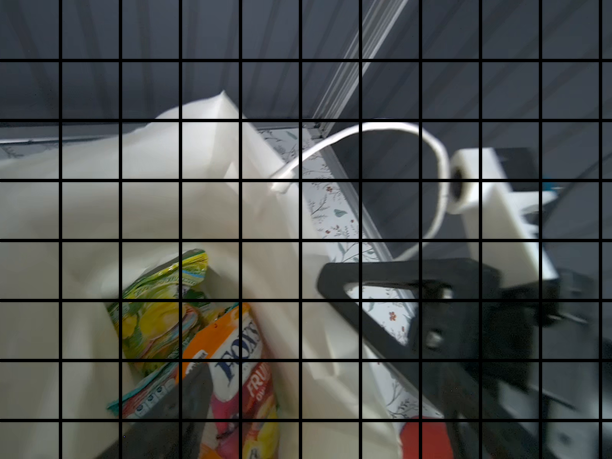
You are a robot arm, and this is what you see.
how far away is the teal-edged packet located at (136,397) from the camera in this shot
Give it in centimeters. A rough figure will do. Approx. 21 centimeters.
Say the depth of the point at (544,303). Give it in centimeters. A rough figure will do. Approx. 9 centimeters.
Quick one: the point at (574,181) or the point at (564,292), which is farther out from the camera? The point at (574,181).
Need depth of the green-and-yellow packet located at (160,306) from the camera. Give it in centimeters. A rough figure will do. Approx. 28 centimeters.
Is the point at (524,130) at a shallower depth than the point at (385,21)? Yes.
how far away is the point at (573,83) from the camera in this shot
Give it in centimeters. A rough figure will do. Approx. 29 centimeters.
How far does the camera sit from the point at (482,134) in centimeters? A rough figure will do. Approx. 38 centimeters.
